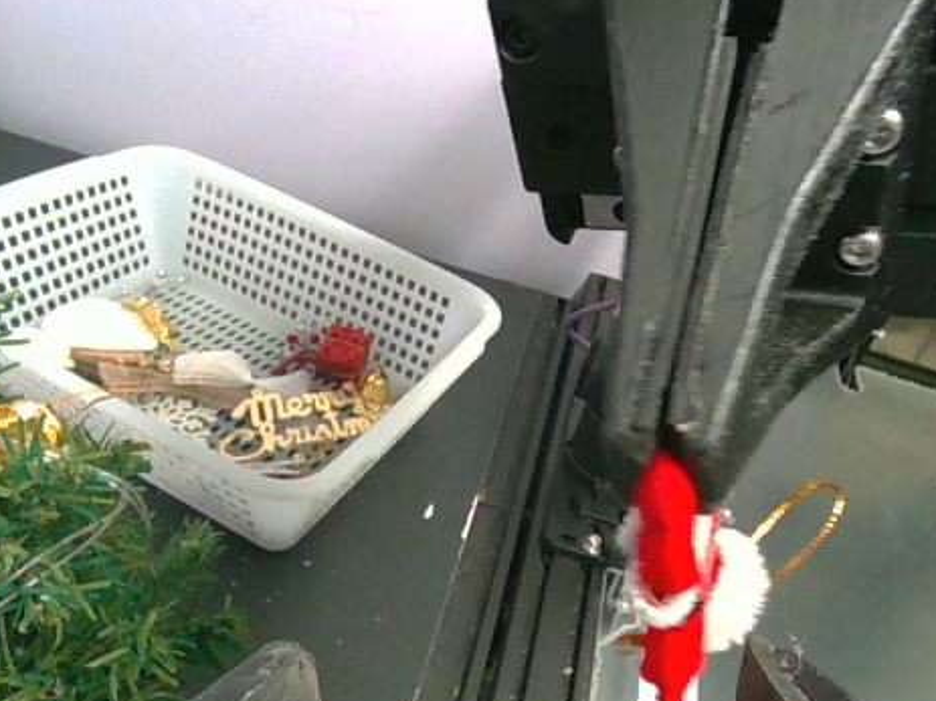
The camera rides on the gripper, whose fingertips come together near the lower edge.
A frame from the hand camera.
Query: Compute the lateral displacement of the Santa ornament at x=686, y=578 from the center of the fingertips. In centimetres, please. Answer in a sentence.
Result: In the left-right direction, the Santa ornament at x=686, y=578 is displaced from the claw by 1.9 cm to the right.
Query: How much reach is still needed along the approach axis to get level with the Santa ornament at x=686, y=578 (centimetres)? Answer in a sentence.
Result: The remaining forward travel before the fingers are even with the Santa ornament at x=686, y=578 is 0.9 cm.
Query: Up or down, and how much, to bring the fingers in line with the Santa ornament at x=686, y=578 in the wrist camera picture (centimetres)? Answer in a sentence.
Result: To bring the jaws onto the Santa ornament at x=686, y=578 vertically in the wrist view, the gripper should travel 1.0 cm up.
